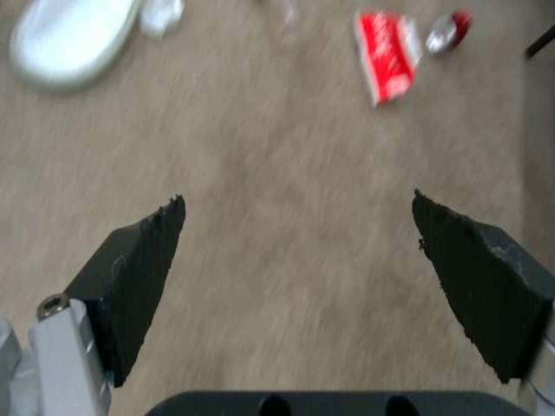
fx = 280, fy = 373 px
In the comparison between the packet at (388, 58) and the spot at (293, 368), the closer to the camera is the spot at (293, 368).
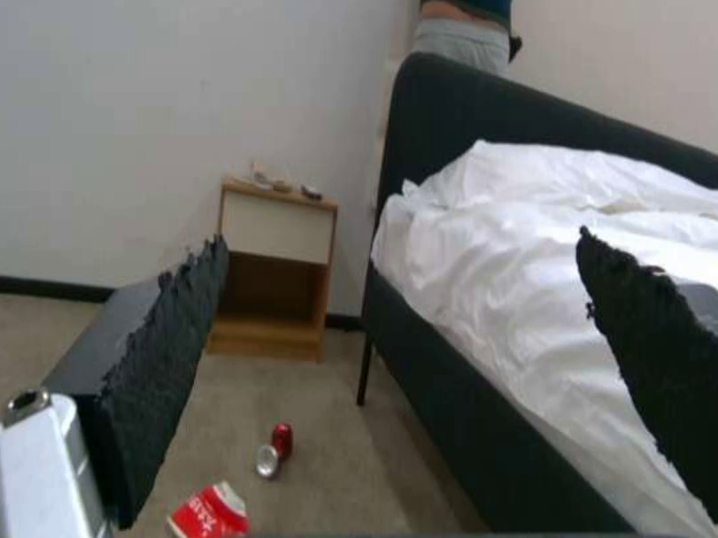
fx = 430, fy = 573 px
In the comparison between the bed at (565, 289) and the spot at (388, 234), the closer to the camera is the bed at (565, 289).
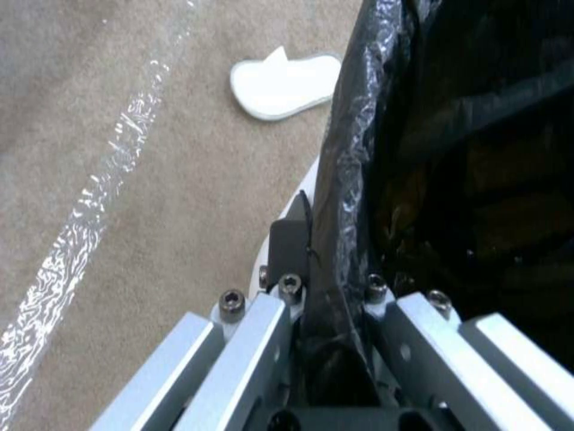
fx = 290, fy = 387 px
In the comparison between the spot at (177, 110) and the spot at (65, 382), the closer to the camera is the spot at (65, 382).
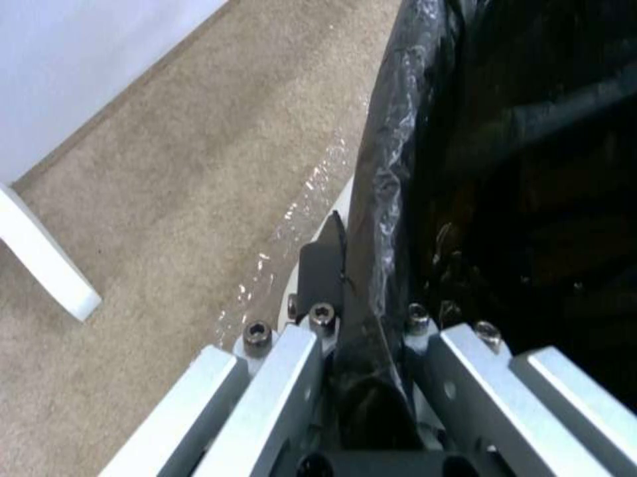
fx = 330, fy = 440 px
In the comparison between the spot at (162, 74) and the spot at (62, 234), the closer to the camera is the spot at (62, 234).
